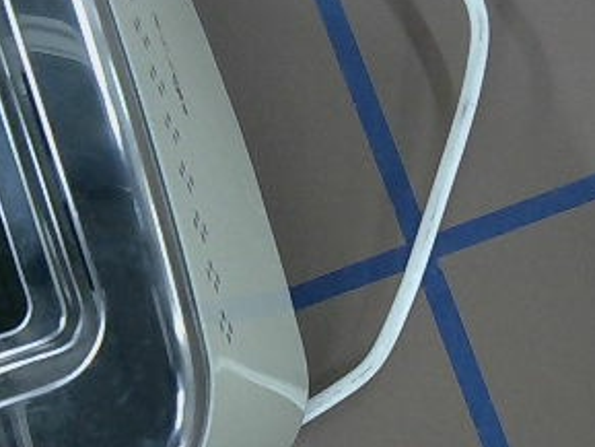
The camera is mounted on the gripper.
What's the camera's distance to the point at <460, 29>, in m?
0.394 meters
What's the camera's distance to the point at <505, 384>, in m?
0.369 meters
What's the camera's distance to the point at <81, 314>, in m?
0.213 meters
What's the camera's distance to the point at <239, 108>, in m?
0.403 meters
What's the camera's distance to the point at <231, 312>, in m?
0.254 meters
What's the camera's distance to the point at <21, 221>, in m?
0.218 meters
